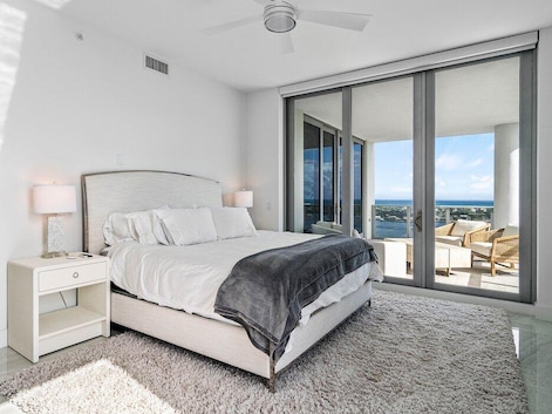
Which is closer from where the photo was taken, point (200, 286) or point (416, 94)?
point (200, 286)

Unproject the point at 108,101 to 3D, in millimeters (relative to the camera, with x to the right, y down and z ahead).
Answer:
(-1682, -1057, 3500)

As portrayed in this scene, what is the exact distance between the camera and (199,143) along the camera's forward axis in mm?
4764

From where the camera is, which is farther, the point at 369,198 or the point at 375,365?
the point at 369,198

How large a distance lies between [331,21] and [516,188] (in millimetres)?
2802

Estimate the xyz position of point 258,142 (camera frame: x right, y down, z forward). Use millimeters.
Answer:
(-283, -995, 5600)

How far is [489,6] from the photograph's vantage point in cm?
320

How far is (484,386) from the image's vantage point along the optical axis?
2.39 m

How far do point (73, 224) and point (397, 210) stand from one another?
12.1 feet

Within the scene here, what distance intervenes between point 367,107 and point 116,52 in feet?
10.2

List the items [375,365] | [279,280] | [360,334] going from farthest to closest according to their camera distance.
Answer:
[360,334] → [375,365] → [279,280]

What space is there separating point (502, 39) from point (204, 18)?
2994 mm

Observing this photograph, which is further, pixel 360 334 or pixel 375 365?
pixel 360 334

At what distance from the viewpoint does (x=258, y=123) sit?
5.60 meters

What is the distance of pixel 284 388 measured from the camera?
2240 millimetres

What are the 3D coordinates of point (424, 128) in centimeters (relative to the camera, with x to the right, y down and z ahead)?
(174, -93, 445)

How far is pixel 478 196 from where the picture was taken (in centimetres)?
426

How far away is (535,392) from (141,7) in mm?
3958

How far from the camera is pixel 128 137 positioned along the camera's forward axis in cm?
373

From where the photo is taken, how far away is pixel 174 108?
14.2 ft

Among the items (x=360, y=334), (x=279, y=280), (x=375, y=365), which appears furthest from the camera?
(x=360, y=334)

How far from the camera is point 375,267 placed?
3.80 m

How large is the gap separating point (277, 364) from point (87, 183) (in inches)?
91.1
